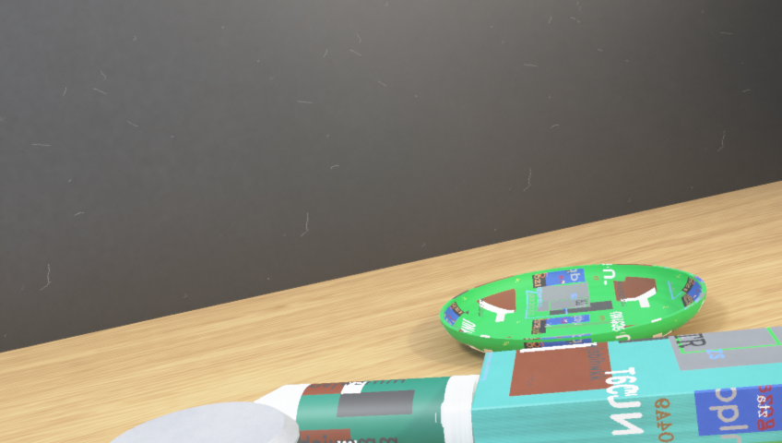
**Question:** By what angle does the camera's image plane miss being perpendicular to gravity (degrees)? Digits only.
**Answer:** 81

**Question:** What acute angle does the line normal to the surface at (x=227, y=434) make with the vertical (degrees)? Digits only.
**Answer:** 0

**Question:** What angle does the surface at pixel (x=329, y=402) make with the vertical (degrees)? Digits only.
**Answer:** 57

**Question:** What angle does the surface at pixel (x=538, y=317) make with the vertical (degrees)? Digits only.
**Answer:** 90

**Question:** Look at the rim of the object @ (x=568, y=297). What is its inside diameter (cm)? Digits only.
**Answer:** 20.3

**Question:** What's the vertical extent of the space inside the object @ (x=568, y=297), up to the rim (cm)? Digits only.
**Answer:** 2.3

